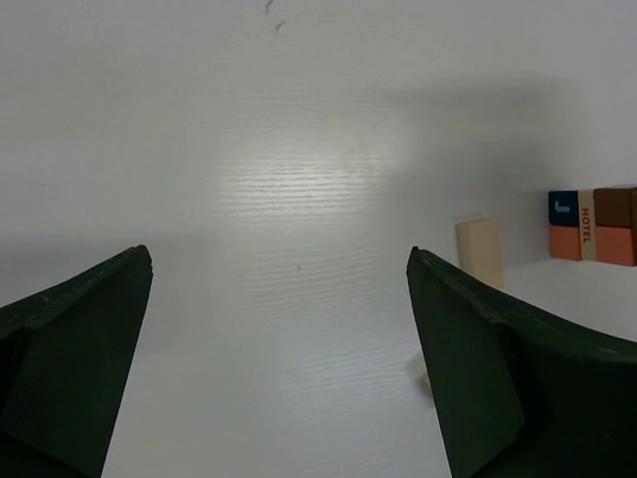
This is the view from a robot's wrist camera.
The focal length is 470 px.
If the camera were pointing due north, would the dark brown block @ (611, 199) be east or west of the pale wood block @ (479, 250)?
east
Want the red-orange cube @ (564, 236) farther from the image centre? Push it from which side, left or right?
left
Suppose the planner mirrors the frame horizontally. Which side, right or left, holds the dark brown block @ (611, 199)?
left
